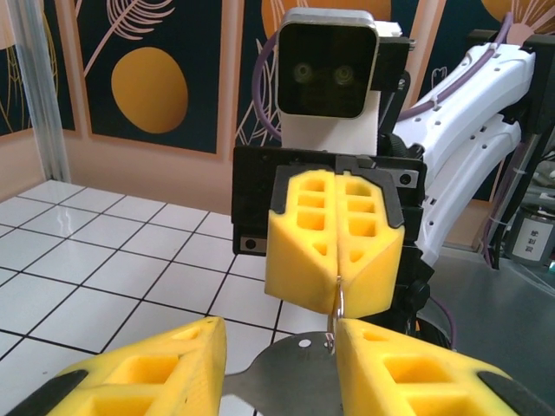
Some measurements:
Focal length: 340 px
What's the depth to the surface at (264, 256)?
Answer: ~19.9 cm
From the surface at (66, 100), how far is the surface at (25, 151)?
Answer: ~14.7 cm
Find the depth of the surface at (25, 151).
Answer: ~77.5 cm
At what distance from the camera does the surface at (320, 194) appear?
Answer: ~13.8 cm
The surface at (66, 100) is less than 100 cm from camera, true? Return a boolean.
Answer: true
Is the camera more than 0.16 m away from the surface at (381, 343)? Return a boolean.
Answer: false
